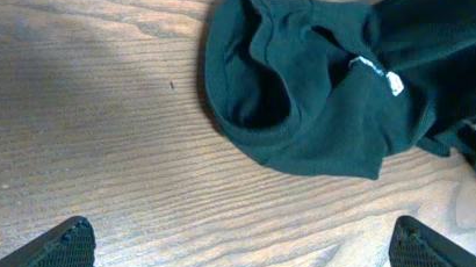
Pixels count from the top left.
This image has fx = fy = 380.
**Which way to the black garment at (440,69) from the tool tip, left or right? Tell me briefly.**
Going by the photo, right.

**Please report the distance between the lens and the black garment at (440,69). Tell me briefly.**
13.9 inches.

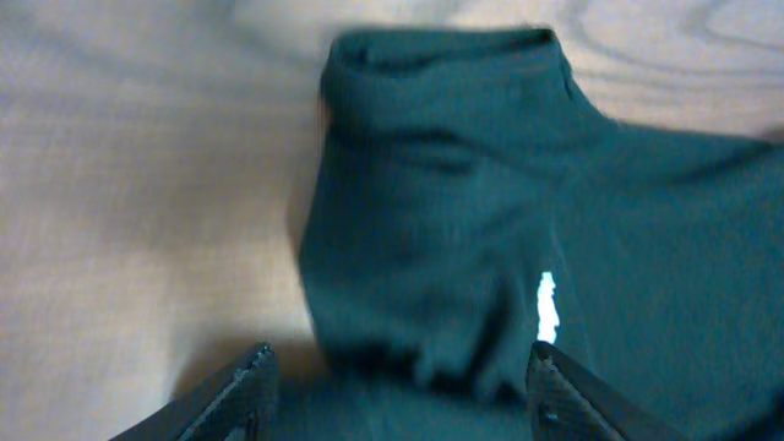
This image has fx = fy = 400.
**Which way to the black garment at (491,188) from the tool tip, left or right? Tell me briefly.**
Going by the photo, right.

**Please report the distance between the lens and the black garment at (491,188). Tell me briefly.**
8.3 inches.

